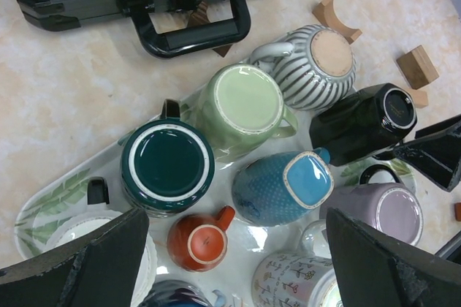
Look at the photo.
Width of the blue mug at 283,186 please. Around 0.069 meters, I'd say.
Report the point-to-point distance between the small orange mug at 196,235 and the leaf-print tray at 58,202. roughly 0.146 meters
